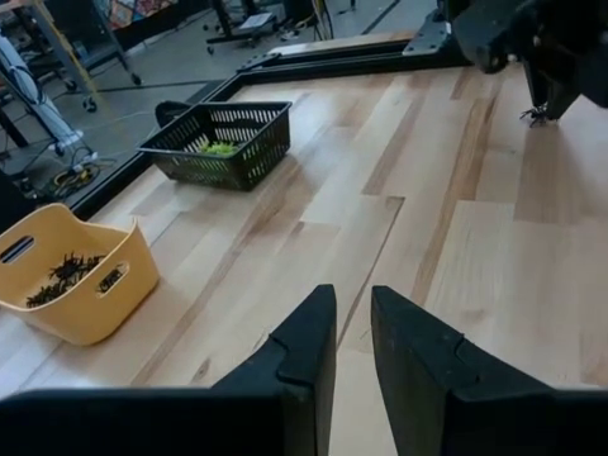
In this picture, how far from the camera is point [202, 198]? Tell me briefly.
Estimated at 0.452 m.
Need depth of point [275, 374] from the camera. Tell me briefly.
It's roughly 0.061 m from the lens.
Tell me the distance from the camera to point [39, 52]. Tell me briefly.
3.955 m, roughly.
For the log: distance between point [193, 39] and point [528, 171]? Tell me briefly.
Roughly 5.336 m in a straight line.
How far back from point [479, 338] is point [193, 39] along the optical axis? Tell me briefly.
The gap is 4.718 m.
